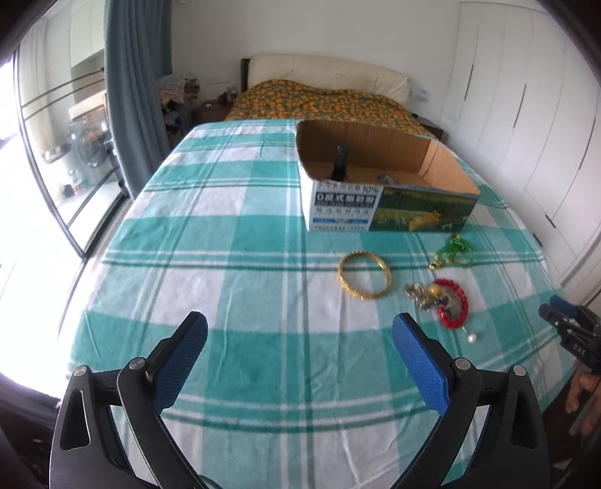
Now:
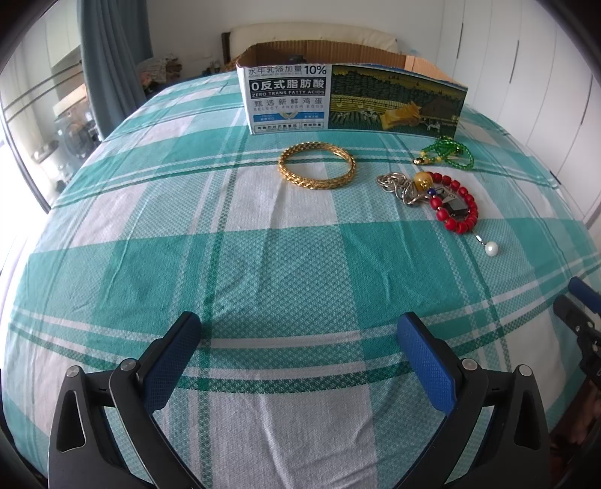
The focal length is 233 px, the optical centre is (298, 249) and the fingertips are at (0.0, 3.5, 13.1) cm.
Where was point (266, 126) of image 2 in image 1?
[321, 226]
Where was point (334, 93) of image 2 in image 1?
[379, 207]
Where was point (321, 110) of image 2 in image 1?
[366, 218]
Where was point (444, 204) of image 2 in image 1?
[446, 309]
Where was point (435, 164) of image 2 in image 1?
[444, 267]
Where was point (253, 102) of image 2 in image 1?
[315, 208]
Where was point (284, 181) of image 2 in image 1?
[343, 291]
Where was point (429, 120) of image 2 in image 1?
[445, 222]
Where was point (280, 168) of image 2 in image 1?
[339, 278]
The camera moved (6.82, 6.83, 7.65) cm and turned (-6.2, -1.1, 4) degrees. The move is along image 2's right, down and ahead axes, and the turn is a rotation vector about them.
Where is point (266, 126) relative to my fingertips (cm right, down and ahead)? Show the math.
Match in image 1: (321, 226)
Lens distortion: too large to triangulate
Depth by eye ≈ 22.5 cm
Right of the camera ≈ -3.4 cm
Down from the camera ≈ -13.2 cm
From the fingertips = (right, down, depth) - fingertips = (-3.4, -13.2, 22.5) - (0.0, 3.5, 13.1) = (-3.4, -16.7, 9.4) cm
Between the fingers? no
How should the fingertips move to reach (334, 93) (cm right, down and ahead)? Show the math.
Match in image 1: (379, 207)
Lens distortion: too large to triangulate
Depth by eye ≈ 19.8 cm
Right of the camera ≈ 3.7 cm
Down from the camera ≈ -16.0 cm
From the fingertips = (right, down, depth) - fingertips = (3.7, -16.0, 19.8) - (0.0, 3.5, 13.1) = (3.7, -19.5, 6.7) cm
Between the fingers? no
